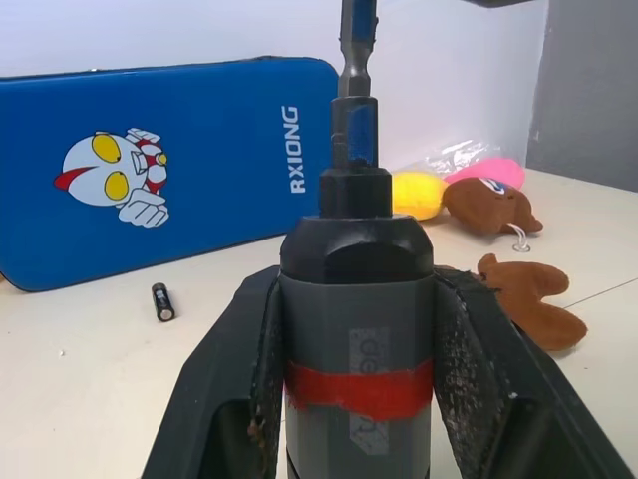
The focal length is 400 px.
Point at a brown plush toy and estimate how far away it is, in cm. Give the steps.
Pixel: (519, 283)
Edge pixels: (512, 262), (574, 345)
Span in pixels = √((574 − 512)² + (345 − 262)²) = 104 px
Real span ≈ 6.3 cm
Distance from the camera = focal length × real span / span in pixels = 400 × 6.3 / 104 = 24.2 cm
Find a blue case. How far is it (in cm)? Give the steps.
Pixel: (147, 167)
Edge pixels: (160, 68), (176, 259)
Span in pixels = √((176 − 160)² + (259 − 68)²) = 192 px
Real span ≈ 19.1 cm
Distance from the camera = focal length × real span / span in pixels = 400 × 19.1 / 192 = 39.8 cm
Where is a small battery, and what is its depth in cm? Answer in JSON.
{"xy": [164, 309], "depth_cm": 32.1}
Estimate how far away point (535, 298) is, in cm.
25.3
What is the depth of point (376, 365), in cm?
7.9
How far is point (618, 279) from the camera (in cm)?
33.6
